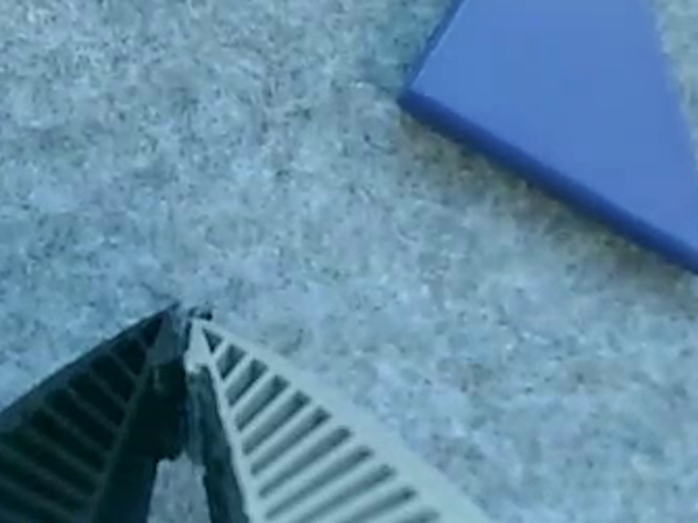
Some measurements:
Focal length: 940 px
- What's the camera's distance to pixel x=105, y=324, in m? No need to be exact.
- ~0.13 m
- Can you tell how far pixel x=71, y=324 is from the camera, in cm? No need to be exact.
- ~13 cm
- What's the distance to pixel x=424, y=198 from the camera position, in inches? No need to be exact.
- ~5 in
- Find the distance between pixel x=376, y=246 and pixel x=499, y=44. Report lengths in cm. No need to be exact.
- ~3 cm
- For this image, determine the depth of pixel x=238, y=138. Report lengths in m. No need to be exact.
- ~0.13 m
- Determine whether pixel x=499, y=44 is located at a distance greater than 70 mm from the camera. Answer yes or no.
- yes
